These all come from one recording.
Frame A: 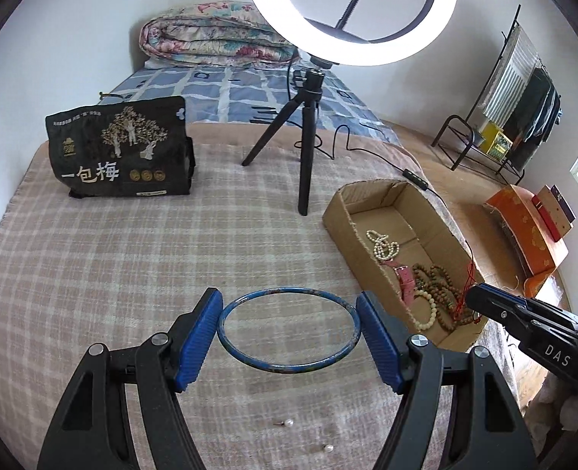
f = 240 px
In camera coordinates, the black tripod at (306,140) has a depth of 29.6 centimetres.
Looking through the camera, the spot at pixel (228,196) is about 33.1 centimetres away.
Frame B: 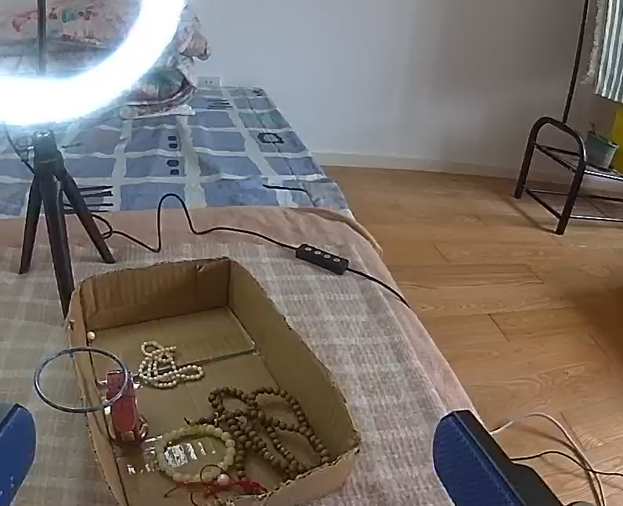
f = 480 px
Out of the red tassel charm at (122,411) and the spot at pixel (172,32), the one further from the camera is the spot at pixel (172,32).
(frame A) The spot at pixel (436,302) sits 28.1 centimetres from the camera.
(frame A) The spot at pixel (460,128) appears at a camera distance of 151.4 centimetres.
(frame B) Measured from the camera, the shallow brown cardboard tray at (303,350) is 38.7 centimetres away.
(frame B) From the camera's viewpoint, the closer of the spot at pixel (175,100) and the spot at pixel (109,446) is the spot at pixel (109,446).
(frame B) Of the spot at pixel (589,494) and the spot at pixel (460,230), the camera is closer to the spot at pixel (589,494).
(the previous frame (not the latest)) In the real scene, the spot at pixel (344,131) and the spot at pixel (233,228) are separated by 45.4 centimetres, point to point.
